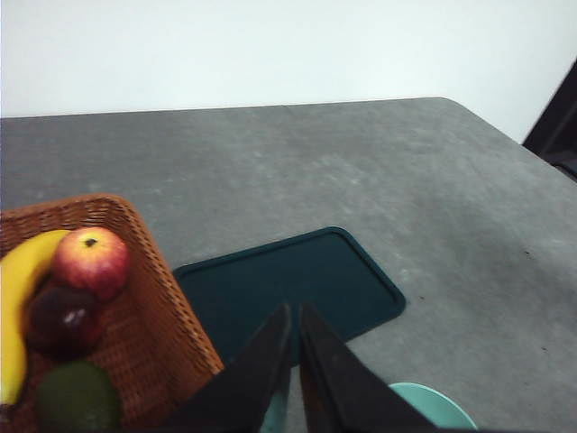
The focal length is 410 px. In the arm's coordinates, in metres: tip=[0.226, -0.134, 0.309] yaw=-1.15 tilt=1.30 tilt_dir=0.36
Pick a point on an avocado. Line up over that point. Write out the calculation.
Avocado: pixel (77, 397)
Where the gripper would land: below the picture
Gap right in the picture ~ -0.123 m
Gap up in the picture ~ 0.086 m
Picture right, in the arm's axes = (cos(yaw), sin(yaw)) = (cos(-1.15), sin(-1.15)) = (0.408, -0.913)
Picture up, in the arm's axes = (-sin(yaw), cos(yaw)) = (0.913, 0.408)
Move = gap right * picture right + gap up * picture up = -0.123 * (0.408, -0.913) + 0.086 * (0.913, 0.408) = (0.028, 0.147) m
Target = tip + move = (0.226, -0.134) + (0.028, 0.147) = (0.254, 0.013) m
Distance to move = sqrt(0.028**2 + 0.147**2) = 0.150 m
Already lined up (within 0.02 m)? 0.150 >= 0.02, so no
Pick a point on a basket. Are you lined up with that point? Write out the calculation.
Basket: pixel (163, 308)
Where the gripper would land: below the picture
Gap right in the picture ~ -0.083 m
Gap up in the picture ~ 0.181 m
Picture right, in the arm's axes = (cos(yaw), sin(yaw)) = (cos(-1.15), sin(-1.15)) = (0.408, -0.913)
Picture up, in the arm's axes = (-sin(yaw), cos(yaw)) = (0.913, 0.408)
Move = gap right * picture right + gap up * picture up = -0.083 * (0.408, -0.913) + 0.181 * (0.913, 0.408) = (0.131, 0.150) m
Target = tip + move = (0.226, -0.134) + (0.131, 0.150) = (0.357, 0.016) m
Distance to move = sqrt(0.131**2 + 0.150**2) = 0.199 m
Lined up (within 0.02 m)? 0.199 >= 0.02, so no
